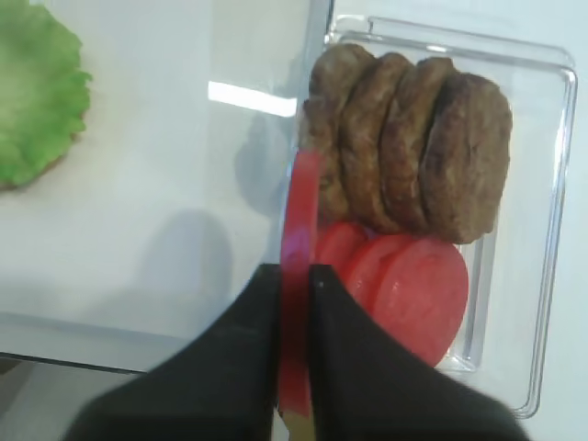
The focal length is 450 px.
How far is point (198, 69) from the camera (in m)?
0.266
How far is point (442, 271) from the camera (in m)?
0.263
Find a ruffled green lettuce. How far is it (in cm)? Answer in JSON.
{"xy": [43, 91], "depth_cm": 23.6}
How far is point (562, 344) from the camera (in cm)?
29.8
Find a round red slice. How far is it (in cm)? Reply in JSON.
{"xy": [299, 238], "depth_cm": 11.3}
